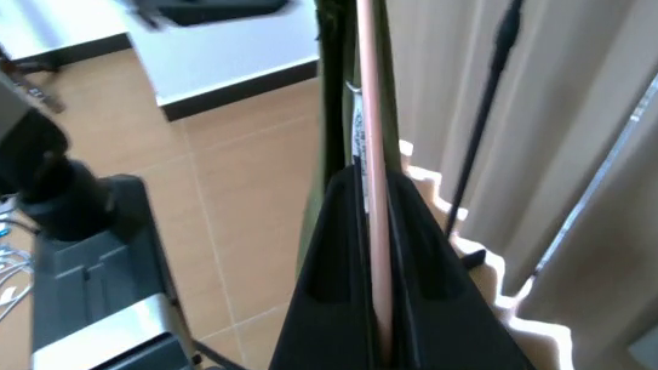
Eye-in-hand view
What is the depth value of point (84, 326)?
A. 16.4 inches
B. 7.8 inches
A. 16.4 inches
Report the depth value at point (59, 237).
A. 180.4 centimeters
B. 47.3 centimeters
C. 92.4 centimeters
B. 47.3 centimeters
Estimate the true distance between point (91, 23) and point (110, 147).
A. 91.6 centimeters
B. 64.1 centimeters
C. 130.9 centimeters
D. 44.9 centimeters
A. 91.6 centimeters
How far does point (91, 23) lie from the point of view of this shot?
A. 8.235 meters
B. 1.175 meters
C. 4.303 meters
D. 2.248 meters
D. 2.248 meters
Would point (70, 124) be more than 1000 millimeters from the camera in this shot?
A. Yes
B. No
A. Yes
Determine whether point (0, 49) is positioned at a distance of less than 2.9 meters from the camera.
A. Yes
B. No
A. Yes
